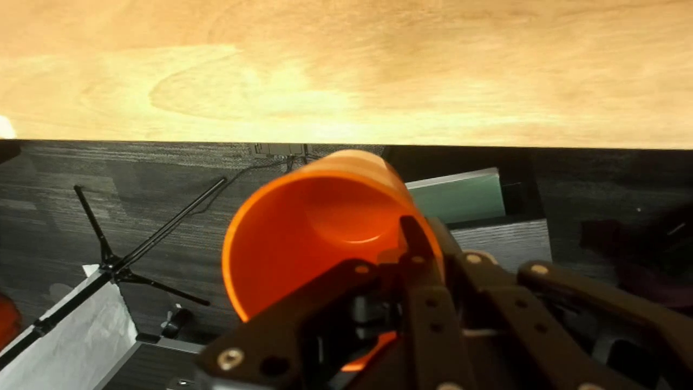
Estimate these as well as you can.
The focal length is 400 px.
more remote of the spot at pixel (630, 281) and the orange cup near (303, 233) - The spot at pixel (630, 281)
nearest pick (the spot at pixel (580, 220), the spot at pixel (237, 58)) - The spot at pixel (237, 58)
